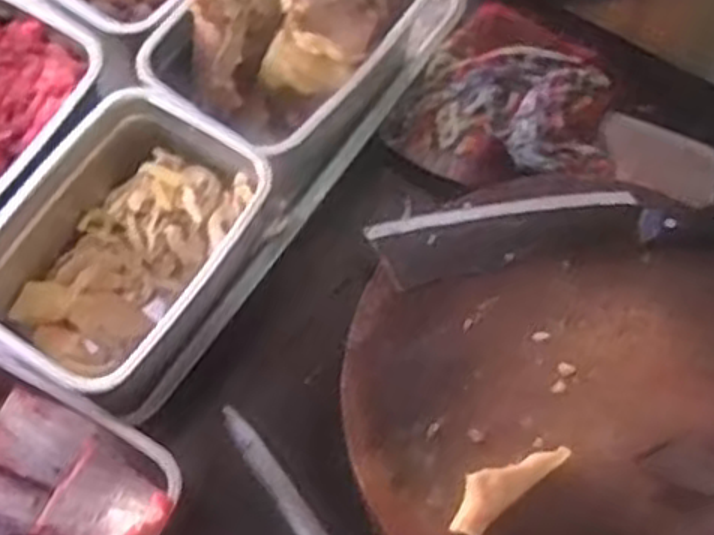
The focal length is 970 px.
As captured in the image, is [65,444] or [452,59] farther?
[452,59]

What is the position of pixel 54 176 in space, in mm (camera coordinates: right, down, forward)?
(-218, -66, 696)

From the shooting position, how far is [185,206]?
706mm

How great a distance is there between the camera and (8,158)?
0.717m

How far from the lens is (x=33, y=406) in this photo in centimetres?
64.3

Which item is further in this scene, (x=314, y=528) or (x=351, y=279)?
(x=351, y=279)

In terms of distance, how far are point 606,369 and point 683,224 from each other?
123mm

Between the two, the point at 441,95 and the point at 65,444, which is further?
the point at 441,95

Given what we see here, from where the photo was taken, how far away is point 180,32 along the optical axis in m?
0.719

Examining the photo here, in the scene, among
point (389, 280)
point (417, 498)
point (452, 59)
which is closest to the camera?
point (417, 498)

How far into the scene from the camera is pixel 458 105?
0.755m

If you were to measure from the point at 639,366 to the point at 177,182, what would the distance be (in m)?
0.354

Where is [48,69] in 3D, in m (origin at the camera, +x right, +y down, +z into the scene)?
(-0.230, -0.147, 0.723)

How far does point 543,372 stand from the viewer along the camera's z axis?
677 millimetres

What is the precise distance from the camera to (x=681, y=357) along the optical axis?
67.9 centimetres

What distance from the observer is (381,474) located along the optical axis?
0.637 m

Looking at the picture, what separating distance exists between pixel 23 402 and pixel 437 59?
0.414 metres

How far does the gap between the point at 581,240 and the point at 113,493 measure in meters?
0.373

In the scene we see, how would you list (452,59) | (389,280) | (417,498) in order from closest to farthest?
(417,498), (389,280), (452,59)

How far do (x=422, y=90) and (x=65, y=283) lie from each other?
12.41 inches

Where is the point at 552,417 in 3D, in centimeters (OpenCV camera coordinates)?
(13.5, 10.3, 66.4)

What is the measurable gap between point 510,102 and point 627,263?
0.154 meters

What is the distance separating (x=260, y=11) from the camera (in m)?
0.735
